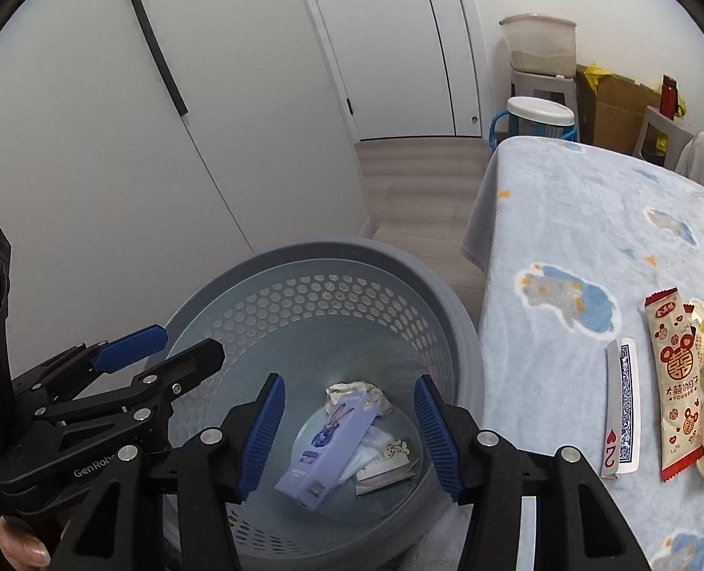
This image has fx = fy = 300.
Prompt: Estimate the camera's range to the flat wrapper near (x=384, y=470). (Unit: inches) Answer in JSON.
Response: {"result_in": 12.1}

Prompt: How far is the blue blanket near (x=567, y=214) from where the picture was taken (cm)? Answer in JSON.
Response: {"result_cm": 23.1}

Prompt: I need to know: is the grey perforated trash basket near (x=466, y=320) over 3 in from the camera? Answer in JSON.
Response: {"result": true}

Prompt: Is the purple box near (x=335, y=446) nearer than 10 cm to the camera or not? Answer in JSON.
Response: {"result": false}

